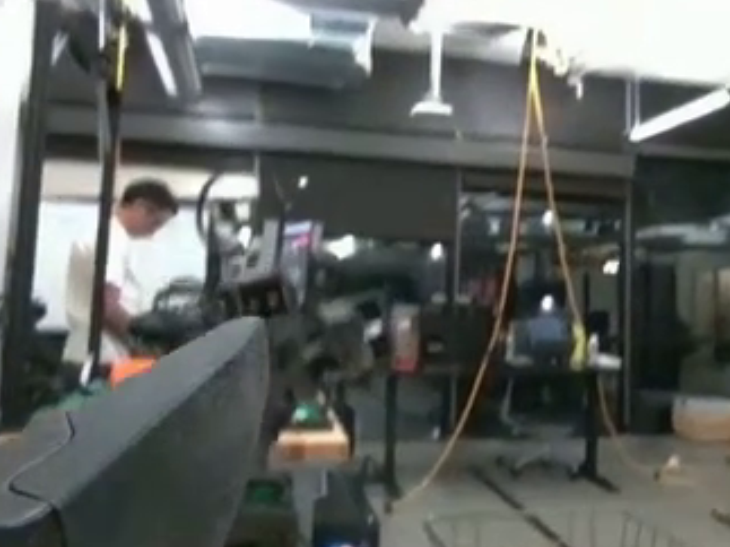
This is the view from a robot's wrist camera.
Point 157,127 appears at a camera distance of 4343 millimeters.
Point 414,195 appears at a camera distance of 4591 millimeters.
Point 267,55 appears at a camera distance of 4162 millimeters.
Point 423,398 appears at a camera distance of 4443 millimeters.
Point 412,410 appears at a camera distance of 4429 millimeters.
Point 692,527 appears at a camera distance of 3613 millimeters.
